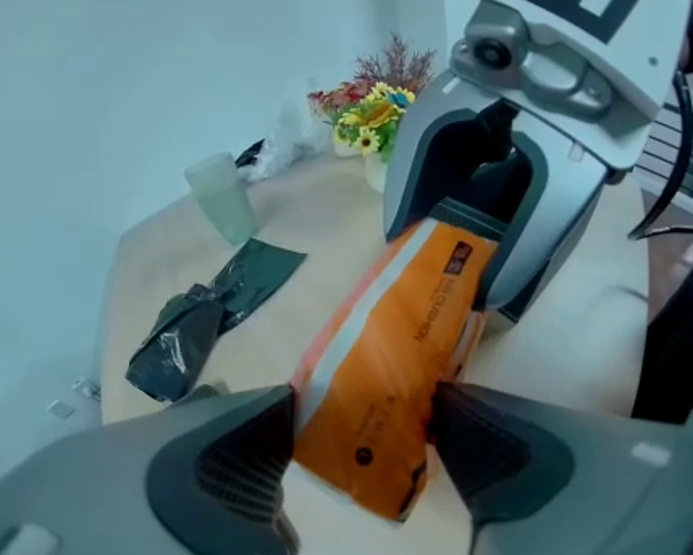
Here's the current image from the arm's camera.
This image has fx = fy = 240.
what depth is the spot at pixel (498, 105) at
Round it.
9cm, roughly.
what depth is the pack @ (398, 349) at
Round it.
10cm, roughly.
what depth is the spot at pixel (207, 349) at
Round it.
24cm, roughly.
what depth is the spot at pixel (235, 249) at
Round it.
39cm, roughly.
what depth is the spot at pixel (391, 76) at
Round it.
51cm, roughly.
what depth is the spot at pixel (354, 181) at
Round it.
49cm, roughly.
